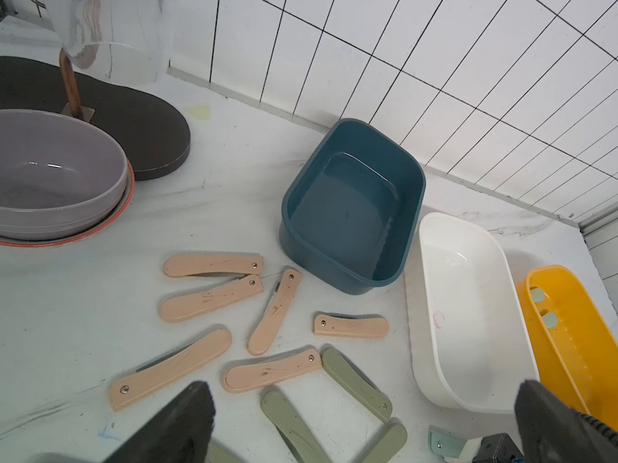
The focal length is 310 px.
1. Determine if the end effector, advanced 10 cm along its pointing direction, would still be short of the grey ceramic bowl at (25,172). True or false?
True.
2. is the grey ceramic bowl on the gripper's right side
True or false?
False.
